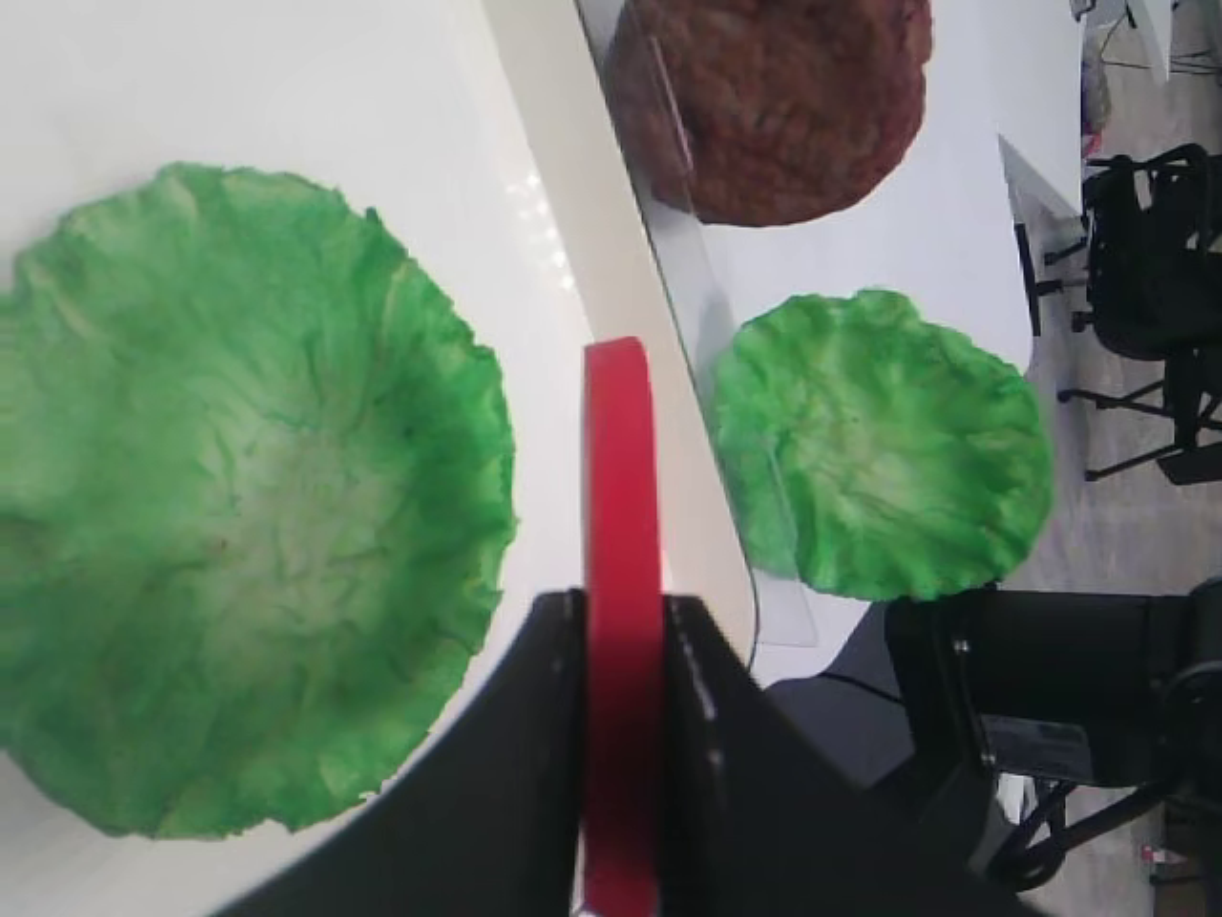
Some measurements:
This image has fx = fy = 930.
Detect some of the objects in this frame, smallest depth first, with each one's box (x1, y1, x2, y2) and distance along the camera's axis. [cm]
- green toy lettuce: [0, 164, 516, 837], 17.4 cm
- white cutting board: [0, 0, 588, 917], 23.3 cm
- brown toy patty: [607, 0, 932, 227], 27.0 cm
- green toy lettuce: [710, 290, 1054, 600], 31.9 cm
- black chair: [1058, 145, 1222, 481], 272.3 cm

